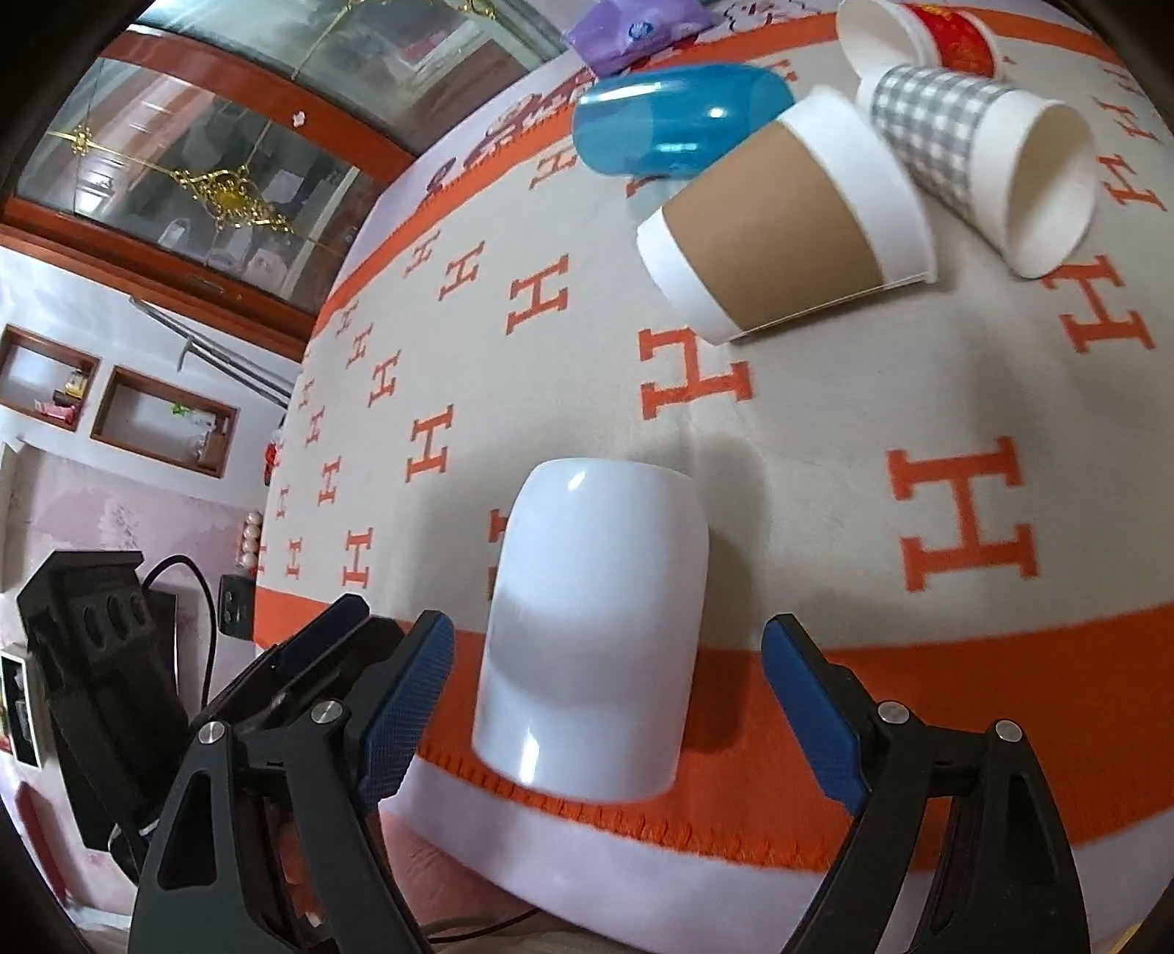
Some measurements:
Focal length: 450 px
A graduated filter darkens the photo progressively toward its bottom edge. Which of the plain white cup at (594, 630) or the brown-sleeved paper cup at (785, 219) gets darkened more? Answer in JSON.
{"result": "the plain white cup"}
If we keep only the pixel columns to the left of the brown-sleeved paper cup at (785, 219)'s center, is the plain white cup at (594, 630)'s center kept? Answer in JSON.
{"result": "yes"}
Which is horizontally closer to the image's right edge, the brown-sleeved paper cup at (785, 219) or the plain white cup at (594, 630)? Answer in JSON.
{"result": "the brown-sleeved paper cup"}
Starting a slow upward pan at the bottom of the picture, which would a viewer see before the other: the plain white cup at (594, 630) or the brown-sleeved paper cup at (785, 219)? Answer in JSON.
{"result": "the plain white cup"}
